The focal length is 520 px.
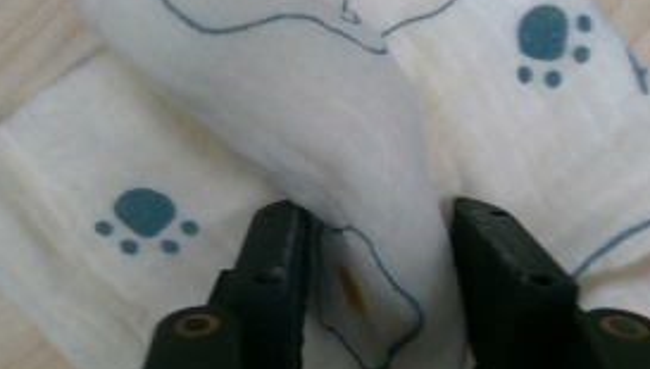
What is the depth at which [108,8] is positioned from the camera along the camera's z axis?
9.3 centimetres

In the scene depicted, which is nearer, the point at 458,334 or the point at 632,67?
the point at 458,334

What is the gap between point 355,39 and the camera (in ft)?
0.306

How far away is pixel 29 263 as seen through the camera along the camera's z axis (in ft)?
0.322

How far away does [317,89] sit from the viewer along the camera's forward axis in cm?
8.9

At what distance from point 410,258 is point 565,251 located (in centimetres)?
3.0

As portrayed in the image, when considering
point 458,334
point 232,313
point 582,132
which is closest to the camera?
point 232,313

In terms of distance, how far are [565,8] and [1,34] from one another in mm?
122

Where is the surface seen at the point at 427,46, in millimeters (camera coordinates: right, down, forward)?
(22, -30, 114)

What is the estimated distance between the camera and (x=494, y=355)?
77 mm

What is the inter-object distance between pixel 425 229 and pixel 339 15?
0.042 m

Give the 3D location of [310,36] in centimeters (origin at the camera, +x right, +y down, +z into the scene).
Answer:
(-0.2, -2.5, 9.0)

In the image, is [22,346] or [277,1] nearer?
[277,1]

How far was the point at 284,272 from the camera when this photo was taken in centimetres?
7.3

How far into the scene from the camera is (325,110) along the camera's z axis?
0.089 metres

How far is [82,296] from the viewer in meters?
0.095

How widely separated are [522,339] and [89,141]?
0.262 feet

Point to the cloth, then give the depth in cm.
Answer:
(329, 124), 8.9 cm
